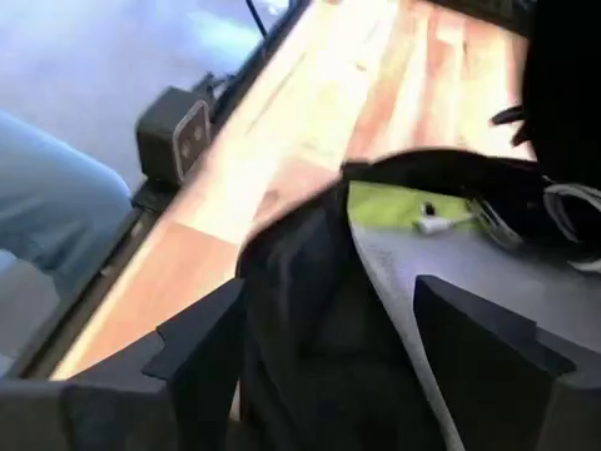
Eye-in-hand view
**the camera and pixel (189, 317) more than 200 mm apart? Return a boolean.**
false

**Can you tell how far pixel (312, 243) is from the camera? Answer in mm.**
252

**How far off is pixel (362, 233) from whoever took this picture? Answer in mm.**
256

**Give me the depth of pixel (501, 193). Answer in mm.**
278

**How far off is pixel (471, 221) from whoever took this picture? Answer in mm.**
271

